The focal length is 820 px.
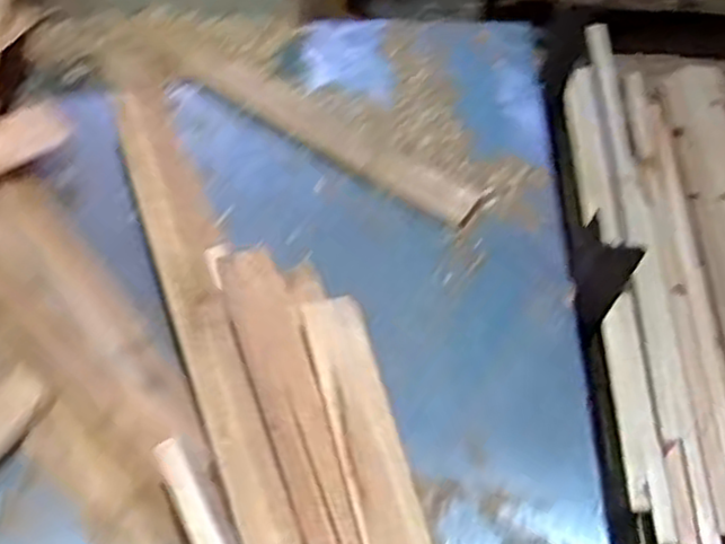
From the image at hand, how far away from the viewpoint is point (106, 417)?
0.658 m

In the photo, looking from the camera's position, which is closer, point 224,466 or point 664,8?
point 224,466

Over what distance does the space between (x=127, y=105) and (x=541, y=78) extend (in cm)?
44.3

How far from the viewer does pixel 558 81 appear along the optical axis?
910 mm

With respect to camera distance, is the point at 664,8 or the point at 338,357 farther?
the point at 664,8

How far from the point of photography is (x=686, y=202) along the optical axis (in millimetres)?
925

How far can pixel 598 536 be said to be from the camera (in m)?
0.645

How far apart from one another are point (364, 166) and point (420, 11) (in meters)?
1.445

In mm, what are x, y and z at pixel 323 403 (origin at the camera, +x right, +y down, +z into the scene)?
(-26, 87, 547)

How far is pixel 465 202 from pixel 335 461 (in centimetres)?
33.1

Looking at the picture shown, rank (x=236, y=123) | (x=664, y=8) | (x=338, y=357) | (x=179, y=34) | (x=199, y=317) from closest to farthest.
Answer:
1. (x=338, y=357)
2. (x=199, y=317)
3. (x=236, y=123)
4. (x=179, y=34)
5. (x=664, y=8)

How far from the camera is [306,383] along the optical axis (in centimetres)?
55.9

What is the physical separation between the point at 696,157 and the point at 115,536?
73.0 centimetres

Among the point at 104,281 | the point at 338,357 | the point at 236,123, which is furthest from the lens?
the point at 236,123

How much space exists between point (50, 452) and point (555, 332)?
44.0cm

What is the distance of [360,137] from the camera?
33.04 inches

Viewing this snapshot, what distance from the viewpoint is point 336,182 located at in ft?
2.646

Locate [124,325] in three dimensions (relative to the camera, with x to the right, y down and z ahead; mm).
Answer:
(-202, 45, 700)

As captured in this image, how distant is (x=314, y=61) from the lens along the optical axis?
0.919m

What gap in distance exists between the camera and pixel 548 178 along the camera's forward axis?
84.0cm

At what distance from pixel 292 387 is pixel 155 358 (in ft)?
0.564

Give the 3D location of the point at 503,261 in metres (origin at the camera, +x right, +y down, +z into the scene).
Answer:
(0.133, -0.010, 0.773)
